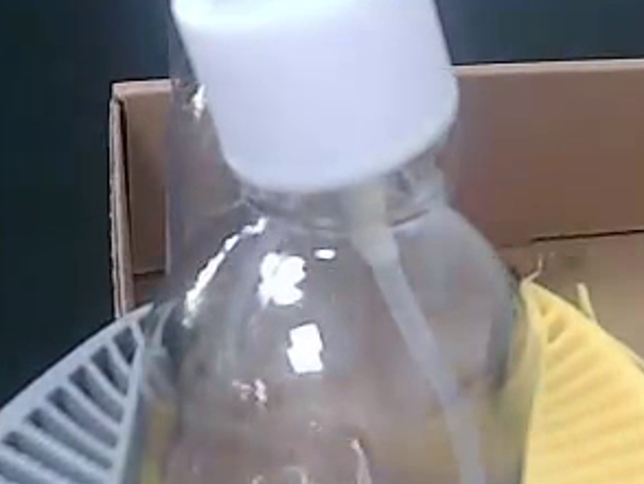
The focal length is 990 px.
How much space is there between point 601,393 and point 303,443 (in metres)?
0.033

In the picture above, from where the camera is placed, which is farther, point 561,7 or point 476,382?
point 561,7

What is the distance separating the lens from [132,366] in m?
0.110

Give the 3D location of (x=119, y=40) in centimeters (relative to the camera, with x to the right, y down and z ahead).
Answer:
(-6.7, -6.6, 32.5)

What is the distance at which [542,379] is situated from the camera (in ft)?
0.381

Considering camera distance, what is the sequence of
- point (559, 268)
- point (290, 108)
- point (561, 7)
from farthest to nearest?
1. point (561, 7)
2. point (559, 268)
3. point (290, 108)

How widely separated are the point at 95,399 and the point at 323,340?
2.5 cm

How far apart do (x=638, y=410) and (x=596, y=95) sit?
0.469 feet

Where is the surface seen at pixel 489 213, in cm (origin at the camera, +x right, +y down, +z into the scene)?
(4.2, -0.7, 25.1)

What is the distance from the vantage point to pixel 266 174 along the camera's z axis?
0.314ft

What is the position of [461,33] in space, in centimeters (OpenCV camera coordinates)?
(5.2, -7.7, 36.3)

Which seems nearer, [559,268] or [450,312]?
[450,312]

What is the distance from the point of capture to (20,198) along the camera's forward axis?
26.0cm

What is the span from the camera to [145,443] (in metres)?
0.106

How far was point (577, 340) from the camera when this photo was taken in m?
0.119

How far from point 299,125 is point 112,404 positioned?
0.118 feet

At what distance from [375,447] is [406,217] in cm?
2.3

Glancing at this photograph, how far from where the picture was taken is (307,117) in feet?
0.298

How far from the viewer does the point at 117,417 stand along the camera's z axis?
0.104 m

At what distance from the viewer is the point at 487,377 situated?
0.355 ft

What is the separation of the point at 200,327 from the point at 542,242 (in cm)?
17.2

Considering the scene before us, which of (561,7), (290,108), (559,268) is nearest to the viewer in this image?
(290,108)
